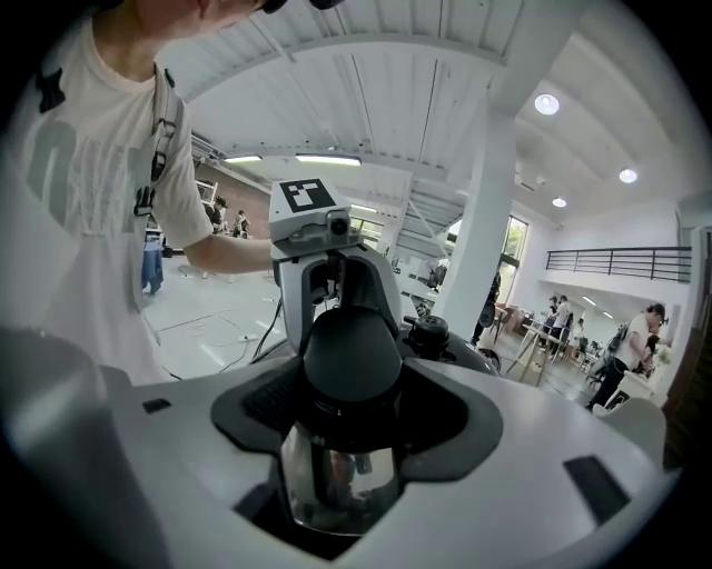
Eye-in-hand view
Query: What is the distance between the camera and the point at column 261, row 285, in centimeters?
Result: Around 316.0 cm
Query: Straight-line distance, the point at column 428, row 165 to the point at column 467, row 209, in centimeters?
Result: Around 186.7 cm
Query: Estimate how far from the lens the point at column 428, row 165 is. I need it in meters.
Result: Around 2.237 m
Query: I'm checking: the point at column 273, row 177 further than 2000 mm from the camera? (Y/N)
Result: Y
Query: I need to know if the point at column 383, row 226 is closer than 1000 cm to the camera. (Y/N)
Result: Y
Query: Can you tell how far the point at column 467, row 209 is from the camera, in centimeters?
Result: Around 98.2 cm
